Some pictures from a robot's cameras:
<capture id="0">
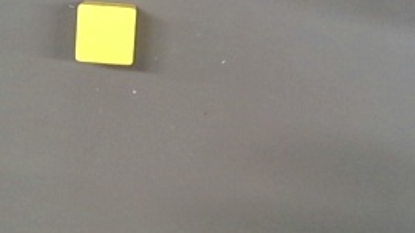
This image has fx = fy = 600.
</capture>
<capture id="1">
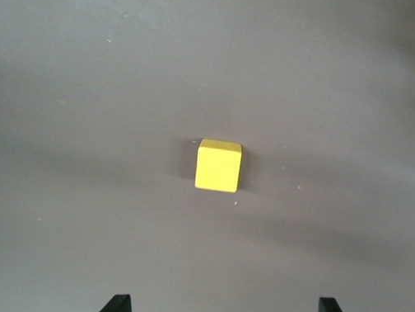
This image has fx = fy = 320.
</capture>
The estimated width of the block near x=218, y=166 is 5.2 cm.
